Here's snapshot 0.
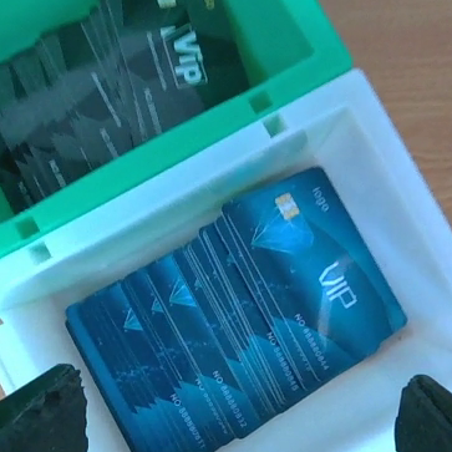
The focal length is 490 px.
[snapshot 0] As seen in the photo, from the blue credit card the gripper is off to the left.
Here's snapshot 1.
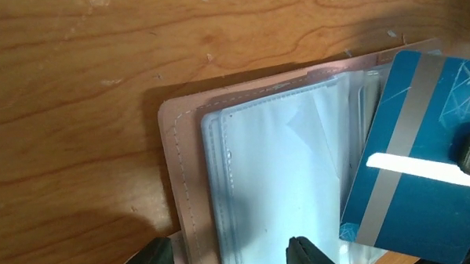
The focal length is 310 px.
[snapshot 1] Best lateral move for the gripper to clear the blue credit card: left.
